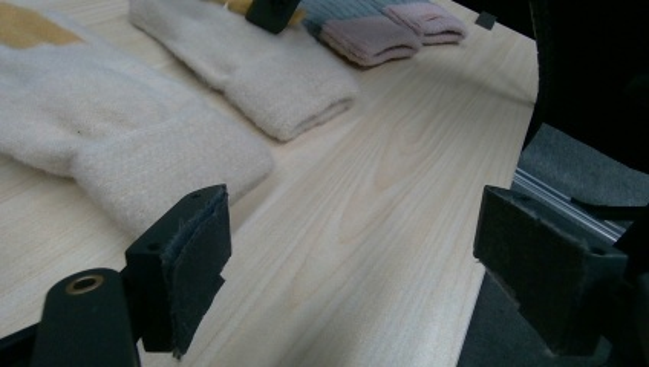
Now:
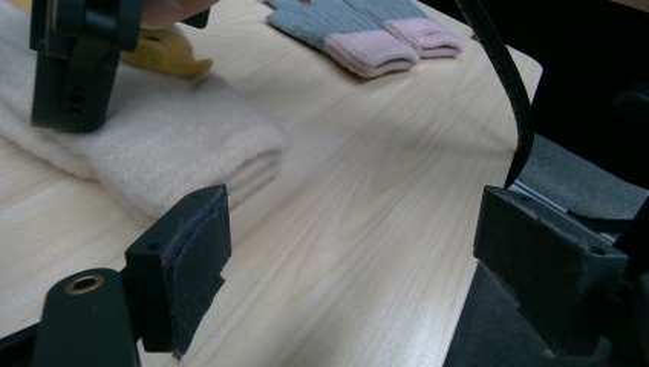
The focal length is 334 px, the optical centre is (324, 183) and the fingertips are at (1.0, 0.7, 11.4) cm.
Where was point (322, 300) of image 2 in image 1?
[322, 308]
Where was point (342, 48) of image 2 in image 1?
[340, 35]
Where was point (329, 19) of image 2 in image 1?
[326, 5]
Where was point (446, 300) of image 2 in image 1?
[455, 304]
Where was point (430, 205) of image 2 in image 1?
[436, 201]
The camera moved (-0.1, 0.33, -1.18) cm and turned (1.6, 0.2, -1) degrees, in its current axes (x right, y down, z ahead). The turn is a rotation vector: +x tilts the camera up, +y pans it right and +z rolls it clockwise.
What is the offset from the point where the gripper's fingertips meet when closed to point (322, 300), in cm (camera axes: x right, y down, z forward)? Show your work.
Same point in image 1: (322, 308)
Lens distortion: small
With the camera's turn undone = (322, 308) rotated by (-1.6, -0.2, 1) degrees = (319, 319)
Disparity in y = 319 - 300 = 19 px
Pixels from centre = 319 - 183 = 136 px
Depth = (focal length × move down - pixels from centre × move ahead) / disparity = (334 × 0.33 - 136 × (-1.18)) / 19 = (110.22 - (-160.48)) / 19 = 270.7 / 19 = 14.2 cm
Right of the camera = (x - centre x) × depth / focal length = (322 - 324) × 14.2 / 334 = -0.1 cm
Down from the camera = (y - centre y) × depth / focal length = (300 - 183) × 14.2 / 334 = 5.0 cm
From the fingertips = (right, down, depth) - fingertips = (-0.1, 5.0, 14.2) - (1.0, 0.7, 11.4) = (-1.1, 4.3, 2.8) cm
Between the fingers? no
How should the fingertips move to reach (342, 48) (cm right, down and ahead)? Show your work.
Same point in image 1: (340, 35)
Lens distortion: small
With the camera's turn undone = (340, 35) rotated by (-1.6, -0.2, 1) degrees = (341, 46)
Disparity in y = 46 - 48 = -2 px, too small to triangulate
Depth ≈ 27.1 cm
Right of the camera ≈ 1.4 cm
Down from the camera ≈ -11.1 cm
From the fingertips = (right, down, depth) - fingertips = (1.4, -11.1, 27.1) - (1.0, 0.7, 11.4) = (0.4, -11.8, 15.7) cm
Between the fingers? no
